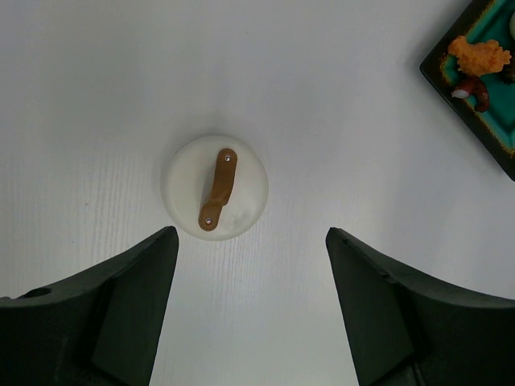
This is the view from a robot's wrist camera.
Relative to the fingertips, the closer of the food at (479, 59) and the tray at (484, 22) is the food.
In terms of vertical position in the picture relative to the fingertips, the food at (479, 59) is further up.
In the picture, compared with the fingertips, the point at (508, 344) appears lower.
